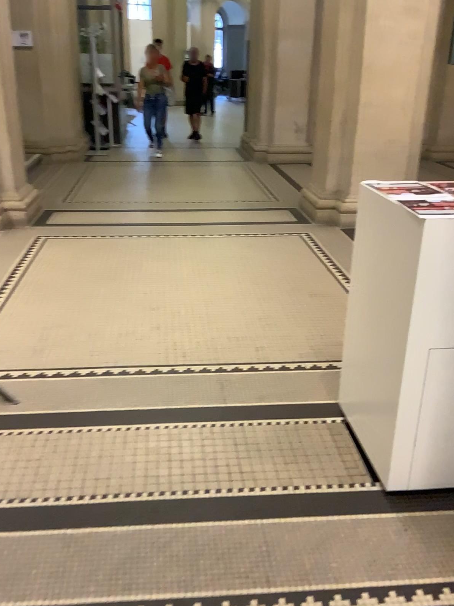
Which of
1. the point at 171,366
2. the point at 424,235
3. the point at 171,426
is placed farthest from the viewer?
the point at 171,366

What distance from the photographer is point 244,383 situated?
9.45 feet

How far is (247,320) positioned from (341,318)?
1.88ft

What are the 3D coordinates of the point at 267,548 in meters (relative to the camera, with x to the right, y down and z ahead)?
(0.13, 0.77, 1.88)

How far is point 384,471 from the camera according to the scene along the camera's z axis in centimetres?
210

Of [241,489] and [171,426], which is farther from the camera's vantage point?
[171,426]

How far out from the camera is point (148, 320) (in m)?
3.55

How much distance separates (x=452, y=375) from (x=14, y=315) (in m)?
2.56

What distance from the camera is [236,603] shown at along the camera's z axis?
1.69 metres

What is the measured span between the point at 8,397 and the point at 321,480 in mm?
1437

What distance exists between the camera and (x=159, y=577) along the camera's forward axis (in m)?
1.77

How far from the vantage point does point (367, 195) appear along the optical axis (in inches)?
83.1

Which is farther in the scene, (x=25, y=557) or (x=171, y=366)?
(x=171, y=366)

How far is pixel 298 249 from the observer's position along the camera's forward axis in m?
4.92

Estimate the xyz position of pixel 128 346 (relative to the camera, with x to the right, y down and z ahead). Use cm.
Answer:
(-53, 23, 323)

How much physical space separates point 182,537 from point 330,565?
47 cm

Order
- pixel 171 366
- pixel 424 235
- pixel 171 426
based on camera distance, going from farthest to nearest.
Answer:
pixel 171 366 → pixel 171 426 → pixel 424 235

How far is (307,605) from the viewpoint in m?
1.68

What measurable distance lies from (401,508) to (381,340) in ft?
1.89

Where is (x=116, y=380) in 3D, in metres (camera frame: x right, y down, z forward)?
(-0.53, 0.37, 2.88)

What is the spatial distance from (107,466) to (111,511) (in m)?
0.25

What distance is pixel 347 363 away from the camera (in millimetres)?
2409
